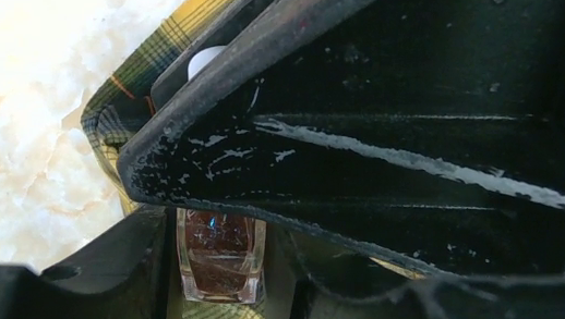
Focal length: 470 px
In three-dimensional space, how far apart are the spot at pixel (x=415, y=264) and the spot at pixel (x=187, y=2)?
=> about 21.7 cm
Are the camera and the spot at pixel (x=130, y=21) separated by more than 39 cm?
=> no
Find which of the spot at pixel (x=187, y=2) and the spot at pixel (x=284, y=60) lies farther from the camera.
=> the spot at pixel (x=187, y=2)
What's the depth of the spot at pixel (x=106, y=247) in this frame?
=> about 8.5 cm
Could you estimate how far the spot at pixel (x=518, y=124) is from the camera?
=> about 8.2 cm
